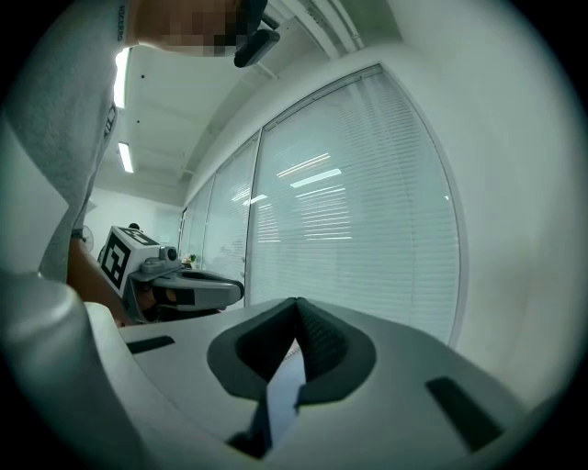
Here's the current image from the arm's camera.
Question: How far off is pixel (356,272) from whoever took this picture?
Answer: Somewhere near 48.5 centimeters.

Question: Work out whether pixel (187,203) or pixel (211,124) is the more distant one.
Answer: Pixel (187,203) sits farther back.

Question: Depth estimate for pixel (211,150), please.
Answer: Close to 228.1 centimeters.

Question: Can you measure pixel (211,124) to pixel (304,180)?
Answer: That's roughly 259.3 centimeters.

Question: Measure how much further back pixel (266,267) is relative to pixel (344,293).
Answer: 29.5 centimeters farther.

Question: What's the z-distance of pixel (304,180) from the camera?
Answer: Maybe 70.4 centimeters.

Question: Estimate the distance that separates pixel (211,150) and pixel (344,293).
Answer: roughly 317.6 centimeters

